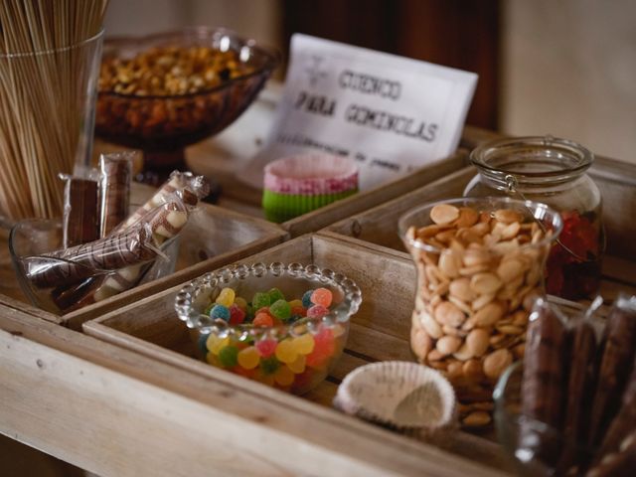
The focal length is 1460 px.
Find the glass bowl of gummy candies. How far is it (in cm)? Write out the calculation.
Position in the image: (270, 320)
Edges: (177, 312), (348, 326)
Size in the image = sqrt((348 - 177)**2 + (326 - 312)**2) = 172 px
Real size ~ 11.1 cm
Depth = focal length * real size / size in the image = 1460 * 11.1 / 172 = 94.2 cm
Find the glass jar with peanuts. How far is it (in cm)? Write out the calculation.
Position in the image: (475, 289)
Edges: (463, 424), (487, 198)
Size in the image = sqrt((487 - 463)**2 + (424 - 198)**2) = 227 px
Real size ~ 13.9 cm
Depth = focal length * real size / size in the image = 1460 * 13.9 / 227 = 89.4 cm
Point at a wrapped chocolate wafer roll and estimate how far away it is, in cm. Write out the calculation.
Position in the image: (580, 389)
Edges: (570, 470), (598, 297)
Size in the image = sqrt((598 - 570)**2 + (470 - 297)**2) = 175 px
Real size ~ 9.8 cm
Depth = focal length * real size / size in the image = 1460 * 9.8 / 175 = 81.8 cm
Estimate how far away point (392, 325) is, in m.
1.025
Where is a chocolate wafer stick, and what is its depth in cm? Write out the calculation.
Position in the image: (543, 382)
Edges: (543, 461), (545, 300)
Size in the image = sqrt((545 - 543)**2 + (461 - 300)**2) = 161 px
Real size ~ 9.0 cm
Depth = focal length * real size / size in the image = 1460 * 9.0 / 161 = 81.6 cm
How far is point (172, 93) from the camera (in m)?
1.265
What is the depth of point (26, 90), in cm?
111.5
